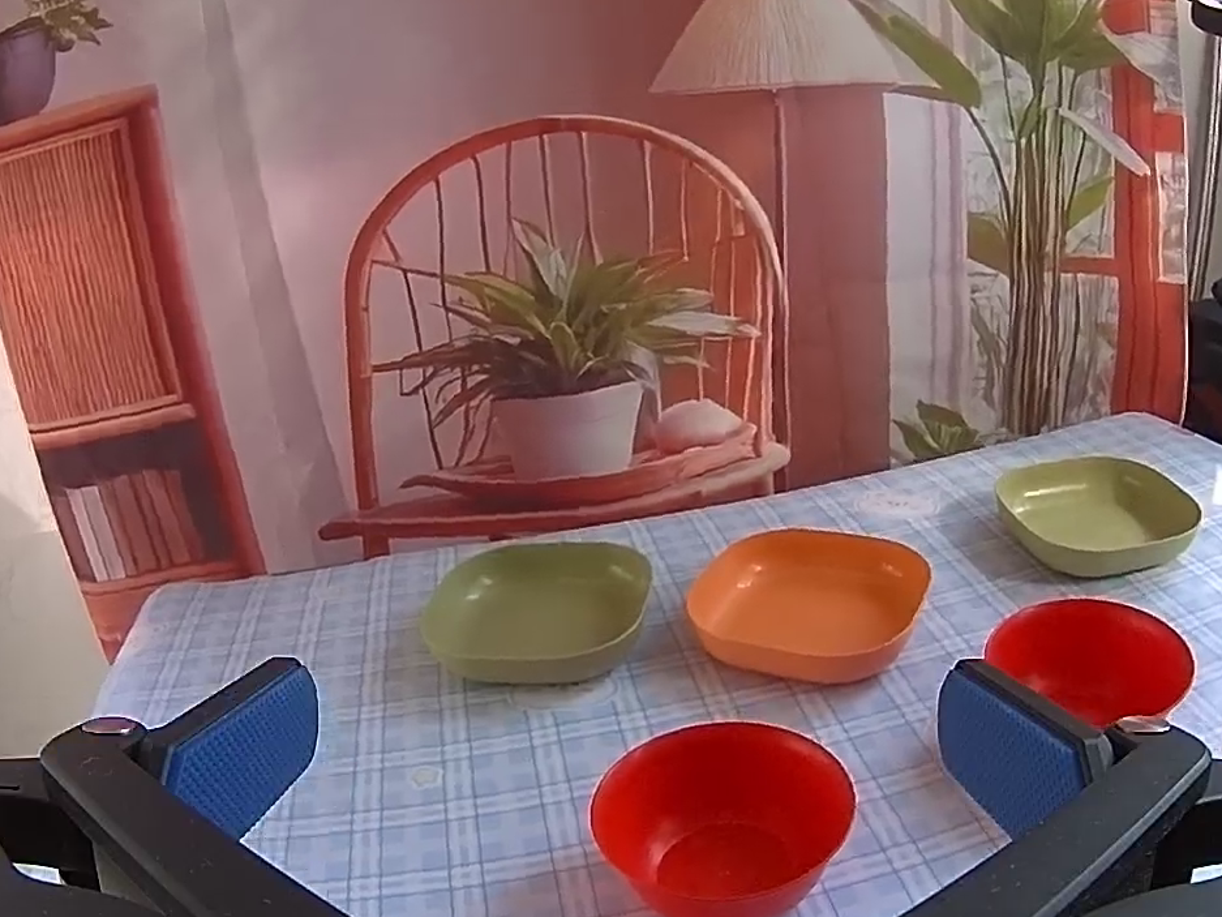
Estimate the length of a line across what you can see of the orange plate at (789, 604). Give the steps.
Actual span ~ 14.7 cm
Edge pixels: (692, 585), (914, 622)
Apparent span = sqrt((914 - 692)**2 + (622 - 585)**2) = 225 px
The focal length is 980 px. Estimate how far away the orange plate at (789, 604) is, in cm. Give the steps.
Distance from the camera = focal length * actual span / apparent span = 980 * 14.7 / 225 = 64.0 cm
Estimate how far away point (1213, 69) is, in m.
1.24
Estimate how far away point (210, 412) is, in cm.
85.7
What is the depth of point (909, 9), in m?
0.85
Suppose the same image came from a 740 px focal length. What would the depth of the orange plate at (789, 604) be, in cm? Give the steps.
Distance from the camera = focal length * actual span / apparent span = 740 * 14.7 / 225 = 48.3 cm
